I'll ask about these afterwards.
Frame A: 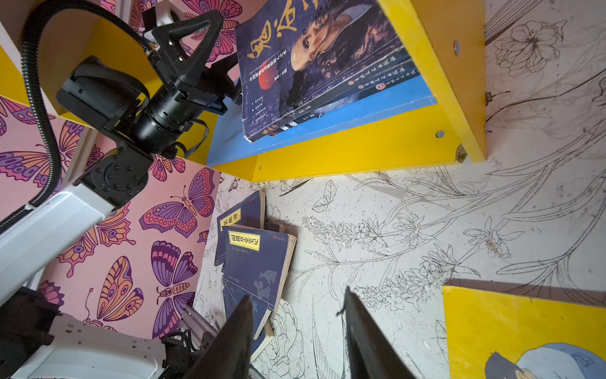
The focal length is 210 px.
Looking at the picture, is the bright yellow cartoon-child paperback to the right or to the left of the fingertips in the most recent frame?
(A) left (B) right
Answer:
B
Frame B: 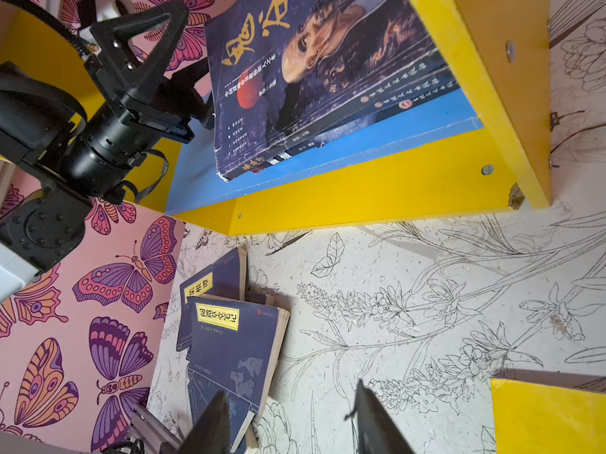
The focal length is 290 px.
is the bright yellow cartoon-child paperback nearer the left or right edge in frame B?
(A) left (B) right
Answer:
B
